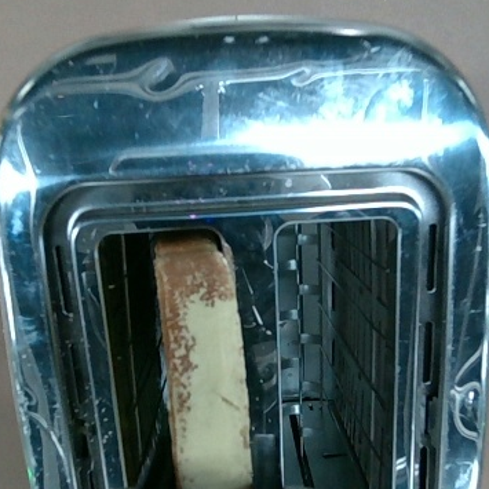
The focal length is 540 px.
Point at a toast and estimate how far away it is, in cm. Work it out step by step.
Pixel: (201, 365)
Endpoints: (170, 421), (248, 413)
Apparent size = sqrt((248 - 170)^2 + (421 - 413)^2) = 78 px
Real size: about 1.9 cm
Depth = focal length * real size / apparent size = 540 * 1.9 / 78 = 13.2 cm
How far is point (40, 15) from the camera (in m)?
0.298
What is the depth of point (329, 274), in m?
0.243
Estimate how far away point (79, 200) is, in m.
0.147
